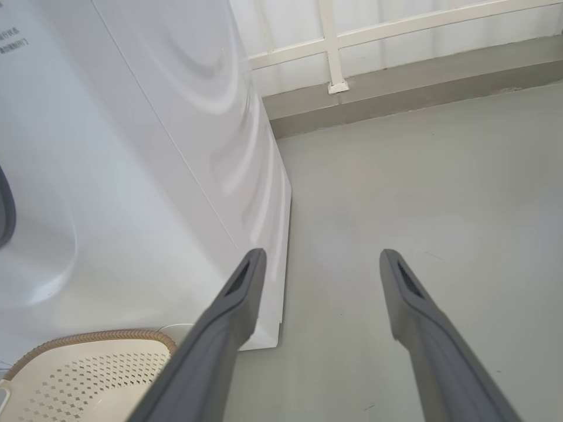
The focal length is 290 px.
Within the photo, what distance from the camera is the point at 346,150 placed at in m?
0.885

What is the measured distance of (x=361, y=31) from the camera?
95.1 centimetres

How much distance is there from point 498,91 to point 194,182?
103.9 centimetres

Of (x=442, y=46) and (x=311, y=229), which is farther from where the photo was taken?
(x=442, y=46)

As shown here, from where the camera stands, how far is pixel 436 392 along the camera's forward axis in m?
0.057

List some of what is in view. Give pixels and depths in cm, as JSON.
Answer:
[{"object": "white railing", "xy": [338, 47], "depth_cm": 97.9}]

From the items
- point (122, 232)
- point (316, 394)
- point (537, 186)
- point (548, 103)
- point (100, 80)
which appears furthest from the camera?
point (548, 103)

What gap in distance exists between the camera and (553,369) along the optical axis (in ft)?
1.068

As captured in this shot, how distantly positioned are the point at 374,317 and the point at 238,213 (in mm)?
284

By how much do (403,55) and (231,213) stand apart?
102.3cm

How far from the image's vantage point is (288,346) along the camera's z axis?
1.548 ft

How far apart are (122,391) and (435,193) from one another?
28.74 inches

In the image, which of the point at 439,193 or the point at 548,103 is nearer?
the point at 439,193

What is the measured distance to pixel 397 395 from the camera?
1.203ft

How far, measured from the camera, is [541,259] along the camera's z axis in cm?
44.3

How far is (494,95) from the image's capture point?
88.4 cm

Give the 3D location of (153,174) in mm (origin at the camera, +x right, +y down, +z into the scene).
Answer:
(-103, -29, 248)

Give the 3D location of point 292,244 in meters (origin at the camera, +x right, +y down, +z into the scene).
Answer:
(0.023, 0.076, 0.648)
